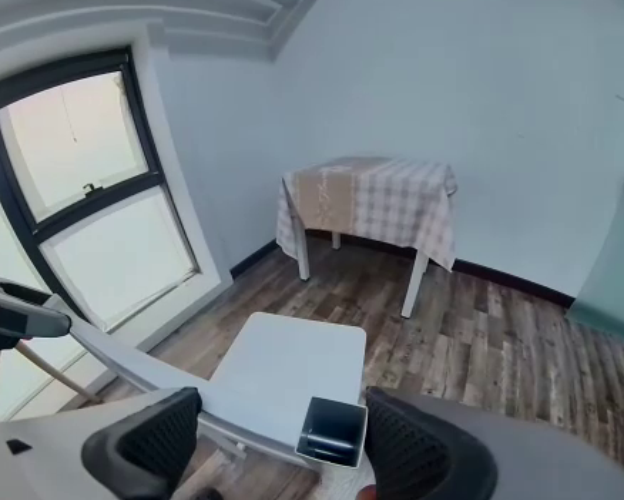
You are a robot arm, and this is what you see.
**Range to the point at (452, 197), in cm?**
133.9 cm

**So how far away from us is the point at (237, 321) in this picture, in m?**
1.229 m

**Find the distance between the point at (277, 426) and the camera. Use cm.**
6.9 cm

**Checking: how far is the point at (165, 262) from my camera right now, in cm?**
140.4 cm

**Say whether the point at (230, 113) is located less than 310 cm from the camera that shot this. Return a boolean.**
true

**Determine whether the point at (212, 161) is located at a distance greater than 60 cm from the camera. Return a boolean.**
true

